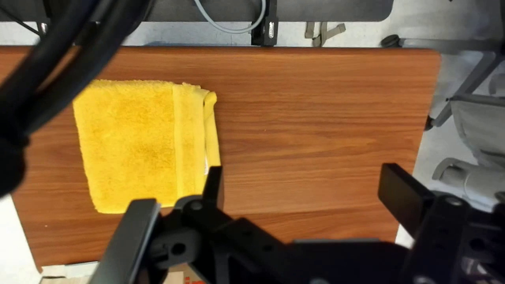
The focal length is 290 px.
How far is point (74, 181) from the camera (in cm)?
40.1
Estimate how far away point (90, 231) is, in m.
0.436
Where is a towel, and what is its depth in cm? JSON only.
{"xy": [130, 146], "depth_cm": 34.8}
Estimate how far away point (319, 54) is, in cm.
36.7
